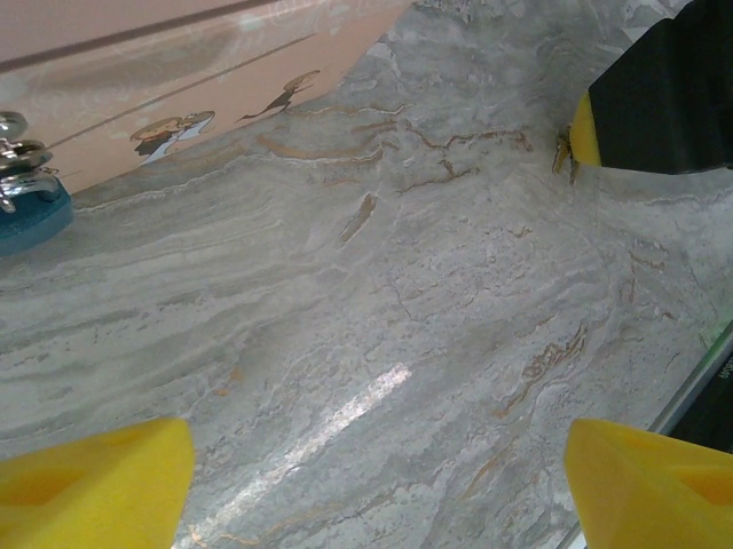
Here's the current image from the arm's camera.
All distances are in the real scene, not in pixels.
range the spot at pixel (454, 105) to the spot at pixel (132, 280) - 16 cm
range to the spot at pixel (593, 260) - 25 cm
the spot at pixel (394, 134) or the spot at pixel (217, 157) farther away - the spot at pixel (394, 134)
